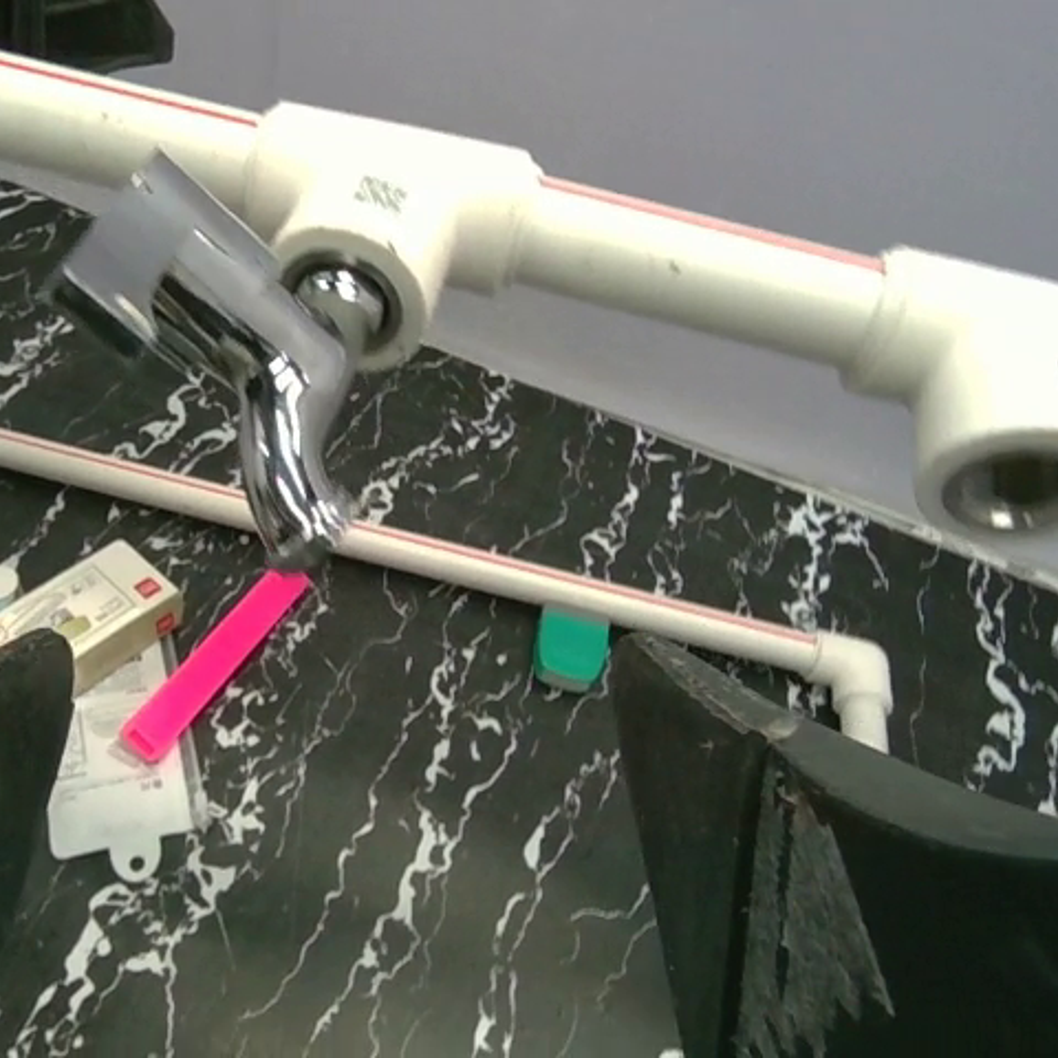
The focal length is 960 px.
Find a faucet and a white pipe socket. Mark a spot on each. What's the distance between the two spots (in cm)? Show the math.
Faucet: pixel (170, 287), depth ≈ 16.5 cm
White pipe socket: pixel (1008, 351), depth ≈ 19.8 cm
Gap in the image plane ≈ 16.7 cm
Depth gap = 19.8 − 16.5 = 3.3 cm
Straight-line distance = √(gap in the image plane² + depth gap²) = √(16.7² + 3.3²) = 17.0 cm
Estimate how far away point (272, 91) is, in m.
0.729
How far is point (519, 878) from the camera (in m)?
0.513
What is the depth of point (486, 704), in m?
0.580
